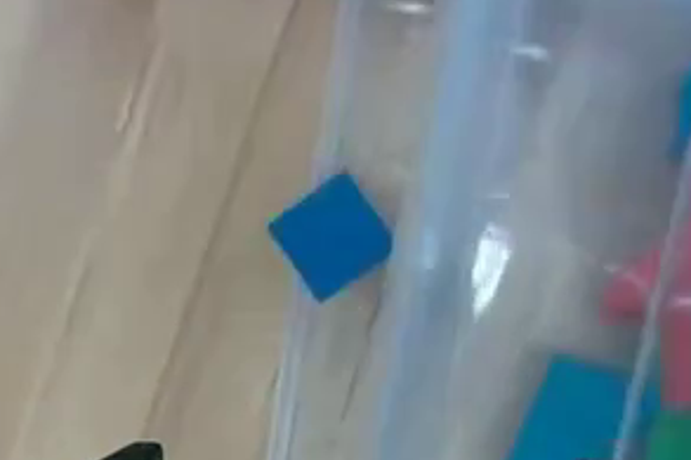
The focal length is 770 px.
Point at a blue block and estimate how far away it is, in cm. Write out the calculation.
Location: (333, 237)
Opposite edges: (304, 195), (360, 275)
Size in the image = √((360 - 304)² + (275 - 195)²) = 98 px
Physical size ≈ 3.4 cm
Depth = focal length × physical size / size in the image = 770 × 3.4 / 98 = 26.7 cm
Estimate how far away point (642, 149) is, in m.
0.26
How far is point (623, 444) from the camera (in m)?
0.26
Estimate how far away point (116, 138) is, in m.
0.28
